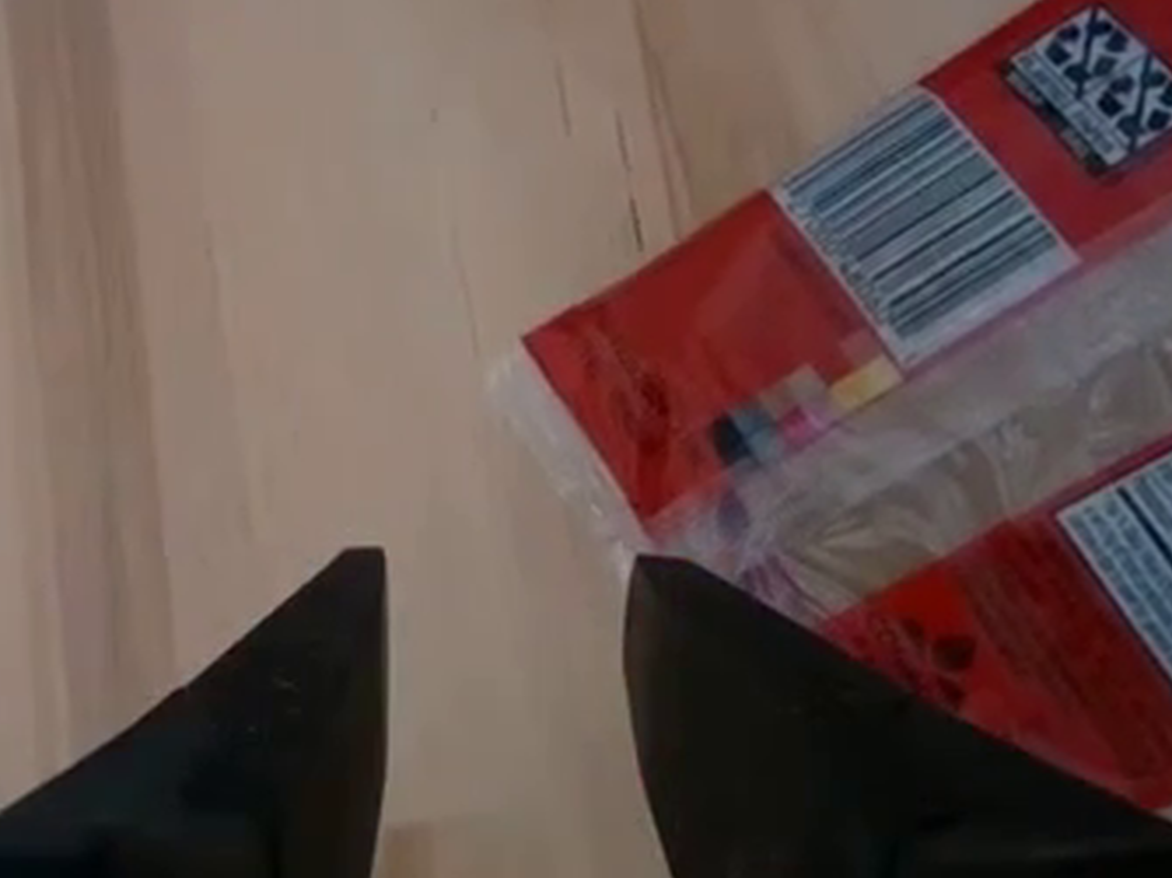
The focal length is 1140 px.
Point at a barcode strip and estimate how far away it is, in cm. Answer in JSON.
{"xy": [939, 243], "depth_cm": 15.8}
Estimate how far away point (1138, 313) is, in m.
0.149
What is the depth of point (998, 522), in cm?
14.9
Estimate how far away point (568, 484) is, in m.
0.180
